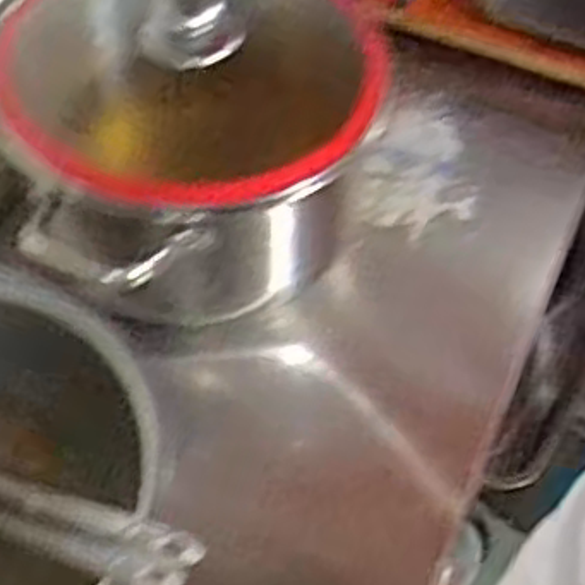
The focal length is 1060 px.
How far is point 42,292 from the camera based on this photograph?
601mm

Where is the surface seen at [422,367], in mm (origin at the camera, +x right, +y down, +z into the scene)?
(102, 60, 827)

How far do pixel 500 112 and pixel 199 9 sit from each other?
0.327m

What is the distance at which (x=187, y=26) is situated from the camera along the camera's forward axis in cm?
64.9

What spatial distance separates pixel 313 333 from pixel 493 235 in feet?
0.510

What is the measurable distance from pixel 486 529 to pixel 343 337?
643 millimetres

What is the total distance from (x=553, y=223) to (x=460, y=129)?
11.2 cm

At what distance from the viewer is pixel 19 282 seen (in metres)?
0.619

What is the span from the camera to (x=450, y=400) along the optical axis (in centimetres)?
83.4

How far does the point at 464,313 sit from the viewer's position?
817mm

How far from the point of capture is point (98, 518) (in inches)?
20.57

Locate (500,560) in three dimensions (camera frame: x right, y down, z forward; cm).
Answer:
(26.7, 34.4, 132.6)

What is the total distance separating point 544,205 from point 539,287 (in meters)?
0.065

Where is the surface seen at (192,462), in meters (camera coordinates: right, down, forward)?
(-0.076, 0.130, 0.800)

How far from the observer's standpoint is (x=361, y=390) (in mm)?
823

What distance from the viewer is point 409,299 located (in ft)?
2.661

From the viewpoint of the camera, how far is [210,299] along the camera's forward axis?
695 millimetres

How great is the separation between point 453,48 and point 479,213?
0.157 meters
